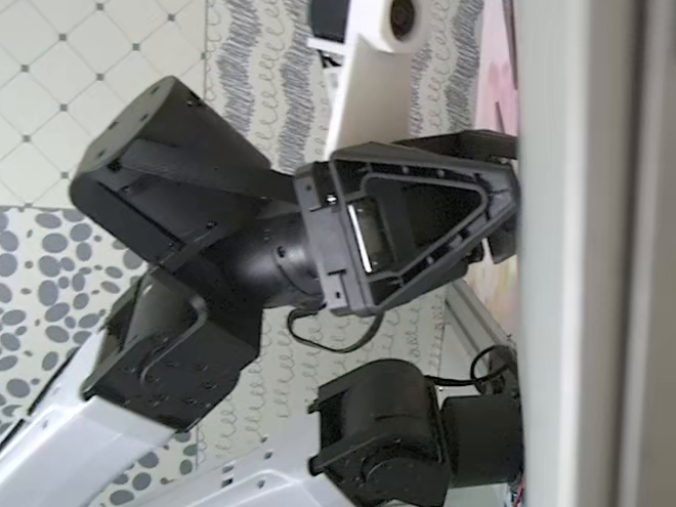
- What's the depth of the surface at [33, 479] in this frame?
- 51.1 centimeters
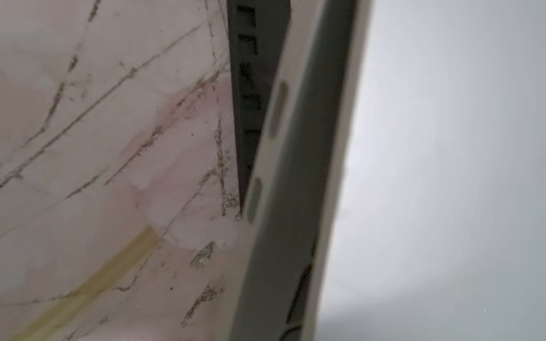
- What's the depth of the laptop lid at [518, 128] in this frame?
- 7.1 centimeters
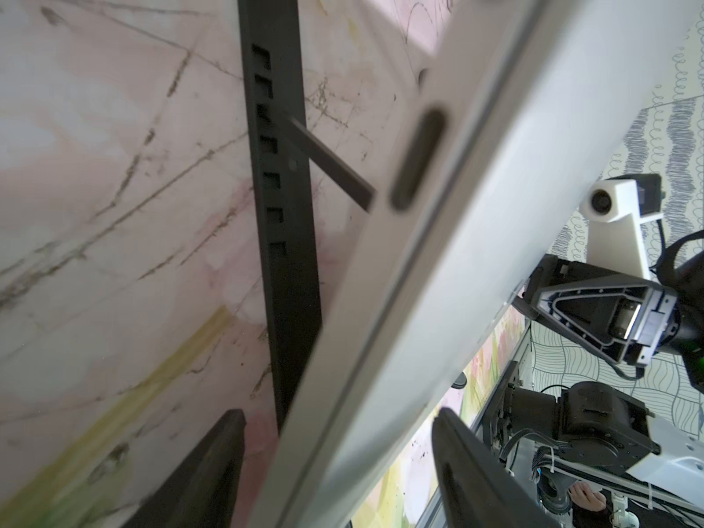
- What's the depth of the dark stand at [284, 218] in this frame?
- 13.0 centimeters
